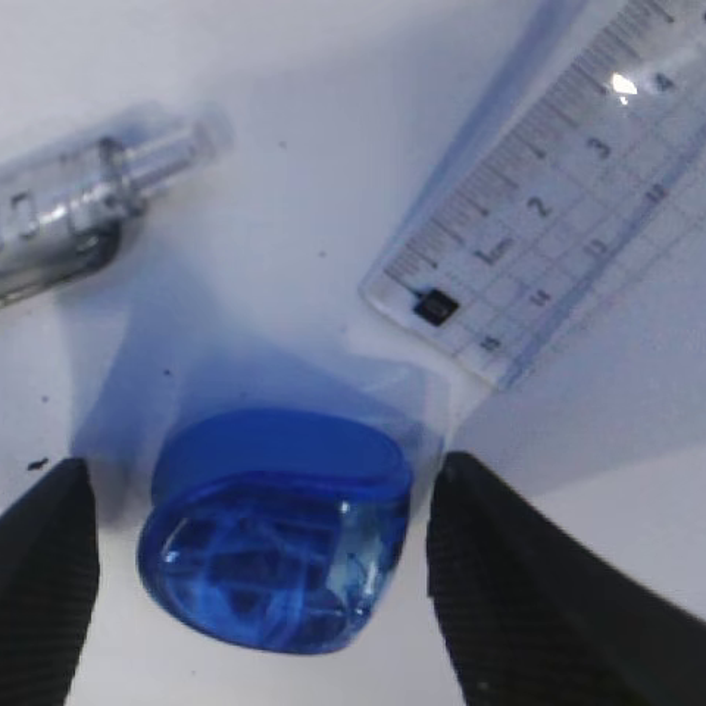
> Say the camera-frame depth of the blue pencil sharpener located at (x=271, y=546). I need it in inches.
I'd estimate 4.2 inches.
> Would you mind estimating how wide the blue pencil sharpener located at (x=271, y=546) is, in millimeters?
The blue pencil sharpener located at (x=271, y=546): about 40 millimeters.
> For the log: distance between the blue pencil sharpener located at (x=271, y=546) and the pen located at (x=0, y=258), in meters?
I'd say 0.055 meters.
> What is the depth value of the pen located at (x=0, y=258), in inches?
It's roughly 3.7 inches from the lens.
